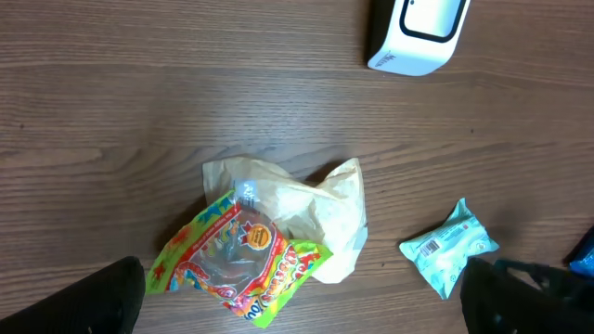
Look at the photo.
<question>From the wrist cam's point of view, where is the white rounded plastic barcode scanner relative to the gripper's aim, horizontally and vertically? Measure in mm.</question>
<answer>right: 129 mm, up: 60 mm</answer>
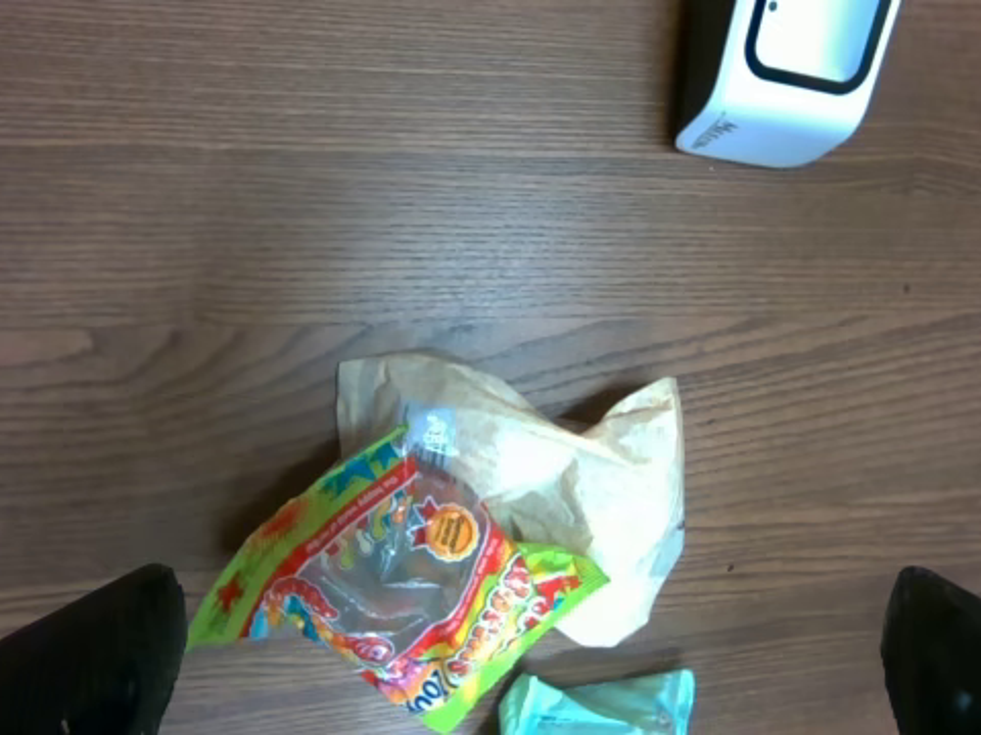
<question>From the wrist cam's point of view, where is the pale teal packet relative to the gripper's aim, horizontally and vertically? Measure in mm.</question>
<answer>right: 67 mm, down: 267 mm</answer>
